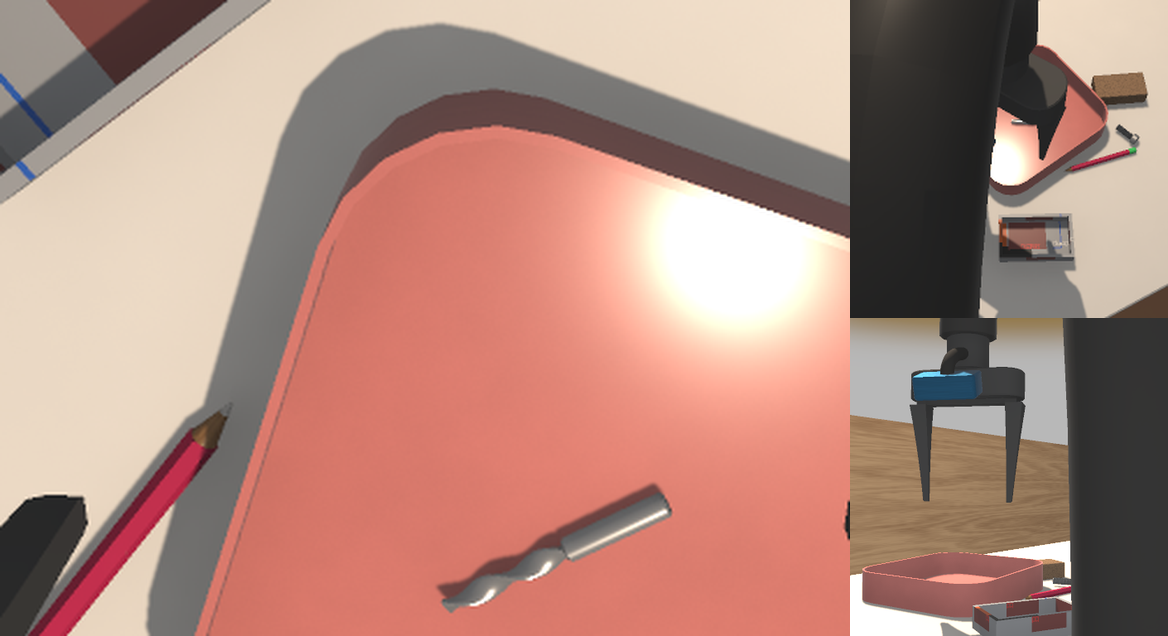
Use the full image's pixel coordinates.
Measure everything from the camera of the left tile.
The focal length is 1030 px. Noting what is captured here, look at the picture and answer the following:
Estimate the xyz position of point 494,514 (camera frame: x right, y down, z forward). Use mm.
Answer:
(18, 52, 273)

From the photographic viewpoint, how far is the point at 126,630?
0.30 meters

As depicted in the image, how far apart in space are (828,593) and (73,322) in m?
0.21

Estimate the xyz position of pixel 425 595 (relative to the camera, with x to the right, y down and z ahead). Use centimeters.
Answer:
(0.0, 7.6, 28.4)

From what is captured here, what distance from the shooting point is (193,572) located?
0.29m

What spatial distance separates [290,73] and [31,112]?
59mm

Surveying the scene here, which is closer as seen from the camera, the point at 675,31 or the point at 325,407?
the point at 675,31

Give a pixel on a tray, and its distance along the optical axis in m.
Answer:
[594, 397], 0.258 m

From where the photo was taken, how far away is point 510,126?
199 mm

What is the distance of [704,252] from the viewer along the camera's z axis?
24.1 cm

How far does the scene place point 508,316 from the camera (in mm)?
250

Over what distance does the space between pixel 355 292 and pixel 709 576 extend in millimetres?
125

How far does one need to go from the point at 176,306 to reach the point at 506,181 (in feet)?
0.28

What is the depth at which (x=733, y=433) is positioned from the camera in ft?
0.85

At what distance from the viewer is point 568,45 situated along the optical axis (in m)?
0.23

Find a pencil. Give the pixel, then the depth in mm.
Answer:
[114,552], 276 mm

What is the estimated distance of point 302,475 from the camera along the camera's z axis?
10.65 inches
